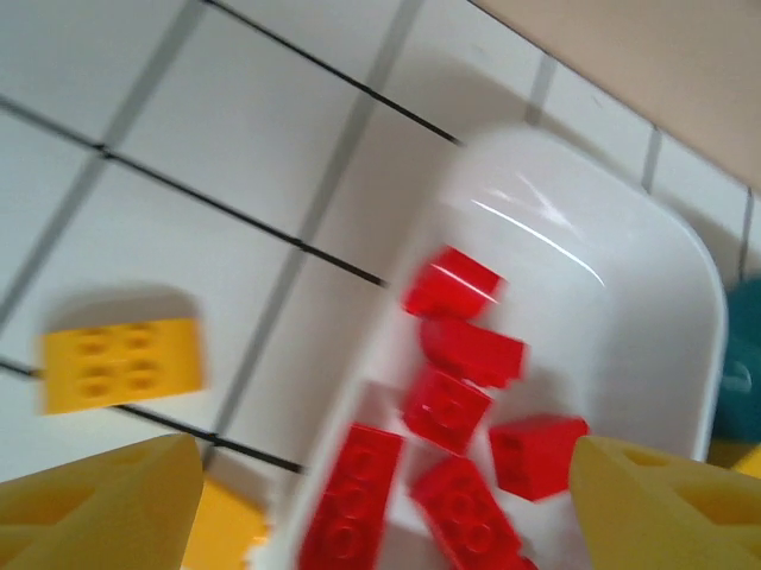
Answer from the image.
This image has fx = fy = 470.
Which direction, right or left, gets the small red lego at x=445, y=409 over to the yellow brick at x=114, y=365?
left
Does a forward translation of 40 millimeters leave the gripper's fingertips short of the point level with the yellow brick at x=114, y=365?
Yes.
